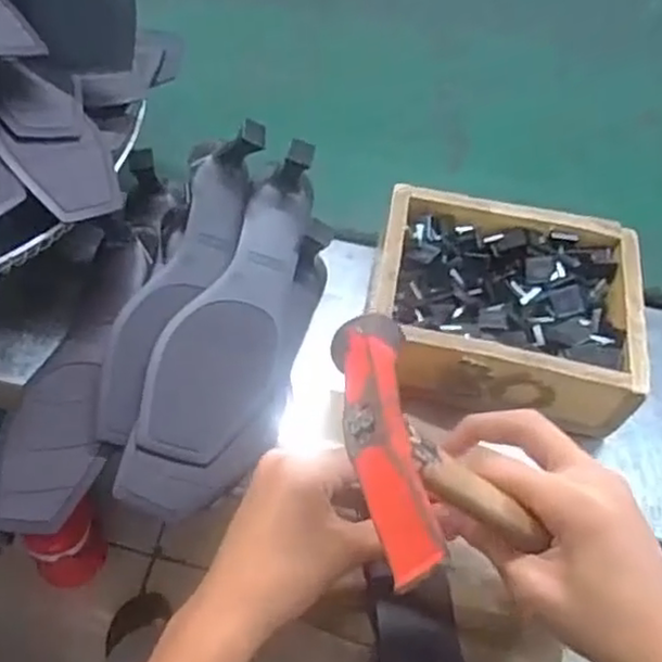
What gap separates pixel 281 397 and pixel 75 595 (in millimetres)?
736

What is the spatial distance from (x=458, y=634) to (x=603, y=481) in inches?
5.06

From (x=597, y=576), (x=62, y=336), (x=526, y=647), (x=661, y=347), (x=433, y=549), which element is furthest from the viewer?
(x=661, y=347)

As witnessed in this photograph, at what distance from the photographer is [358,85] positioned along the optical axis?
0.78m

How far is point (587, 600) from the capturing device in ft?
1.08

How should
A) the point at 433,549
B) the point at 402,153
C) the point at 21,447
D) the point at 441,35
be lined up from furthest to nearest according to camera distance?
the point at 441,35
the point at 402,153
the point at 21,447
the point at 433,549

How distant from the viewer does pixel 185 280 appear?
50.2 centimetres

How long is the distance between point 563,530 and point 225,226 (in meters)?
0.31

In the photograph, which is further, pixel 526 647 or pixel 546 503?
pixel 526 647

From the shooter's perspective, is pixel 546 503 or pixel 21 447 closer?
pixel 546 503

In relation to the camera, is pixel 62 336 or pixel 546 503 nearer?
pixel 546 503

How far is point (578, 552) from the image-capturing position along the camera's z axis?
33.4 centimetres

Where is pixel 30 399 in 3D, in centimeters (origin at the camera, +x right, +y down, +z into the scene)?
(-20.4, 4.7, 47.4)

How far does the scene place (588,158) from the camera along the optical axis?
731 mm

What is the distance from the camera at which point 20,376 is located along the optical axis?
1.610ft

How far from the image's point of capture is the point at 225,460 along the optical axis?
0.47 metres

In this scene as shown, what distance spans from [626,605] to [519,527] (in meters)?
0.05

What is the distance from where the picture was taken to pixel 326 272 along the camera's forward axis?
57.7 cm

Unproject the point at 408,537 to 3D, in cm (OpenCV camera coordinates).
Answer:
(2.8, 7.7, 27.4)

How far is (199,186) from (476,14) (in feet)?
1.64

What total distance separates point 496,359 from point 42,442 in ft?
0.99

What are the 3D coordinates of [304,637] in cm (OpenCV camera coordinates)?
(-1.5, 16.9, 39.6)

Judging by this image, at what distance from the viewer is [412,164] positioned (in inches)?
28.70
